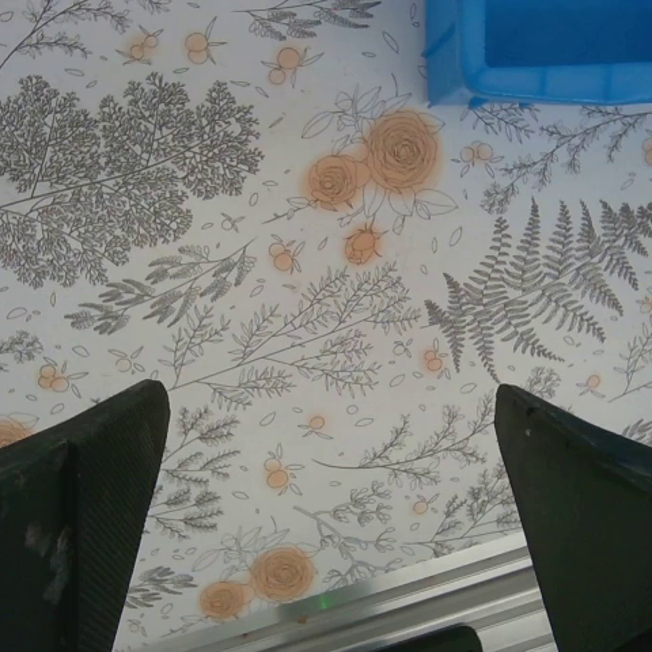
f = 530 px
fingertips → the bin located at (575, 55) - 26.2 cm
